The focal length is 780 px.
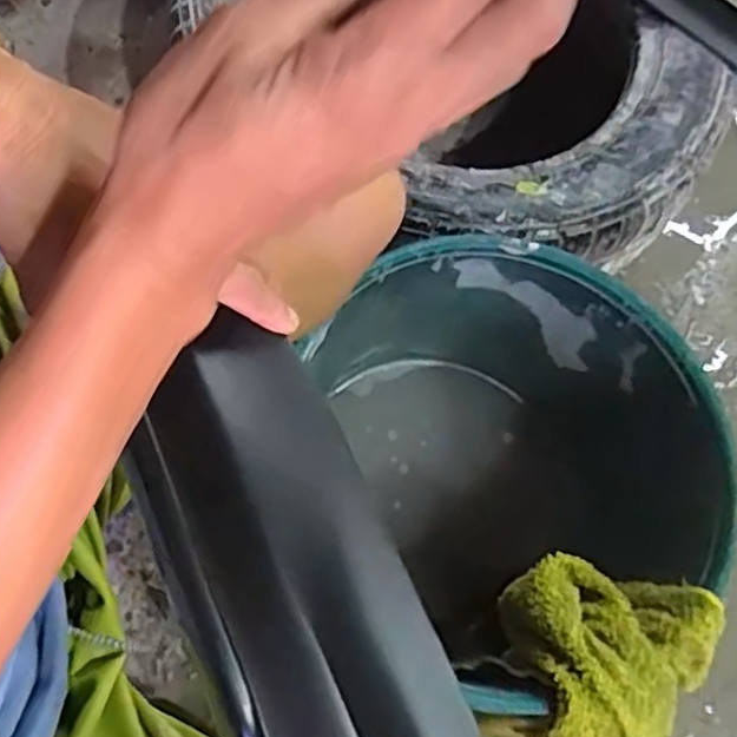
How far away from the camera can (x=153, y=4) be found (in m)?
0.998

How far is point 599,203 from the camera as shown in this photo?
729 mm

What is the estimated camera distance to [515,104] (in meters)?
1.110

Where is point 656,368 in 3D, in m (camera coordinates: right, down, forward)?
(0.236, -0.008, 0.694)

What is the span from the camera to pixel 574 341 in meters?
0.655

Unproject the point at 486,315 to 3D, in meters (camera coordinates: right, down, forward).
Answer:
(0.097, -0.053, 0.692)

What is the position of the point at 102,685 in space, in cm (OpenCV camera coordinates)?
(-15.1, 17.1, 43.6)

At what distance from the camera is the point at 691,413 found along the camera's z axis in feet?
2.299

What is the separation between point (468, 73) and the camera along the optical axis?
7.79 inches

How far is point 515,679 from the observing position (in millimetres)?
525

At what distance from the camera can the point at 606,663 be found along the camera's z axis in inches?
18.84

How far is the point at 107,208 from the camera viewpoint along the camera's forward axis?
0.207m

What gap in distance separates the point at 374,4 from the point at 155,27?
0.957 m
